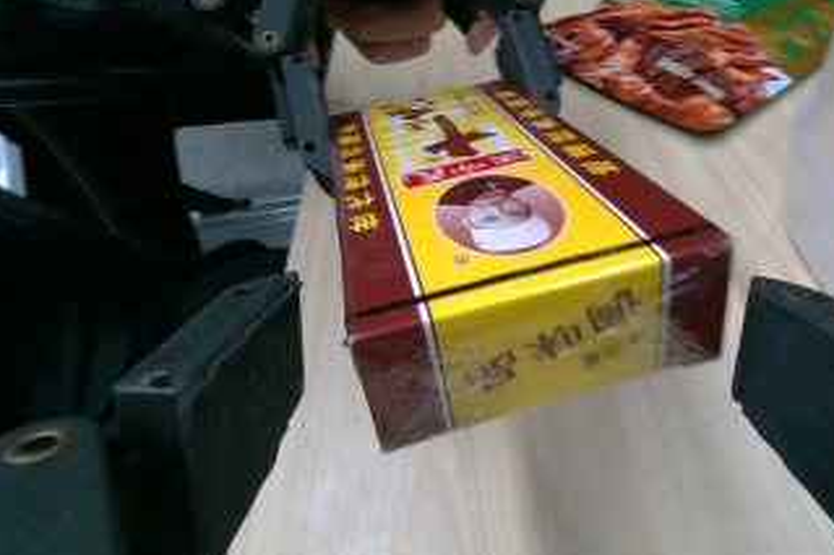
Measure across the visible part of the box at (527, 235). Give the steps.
Actual size ≈ 5.7 cm
Opposite edges: (346, 288), (666, 195)
Size in the image = √((666 - 346)² + (288 - 195)²) = 333 px
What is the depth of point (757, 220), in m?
0.249
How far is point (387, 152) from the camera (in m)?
0.136
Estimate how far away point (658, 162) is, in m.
0.285
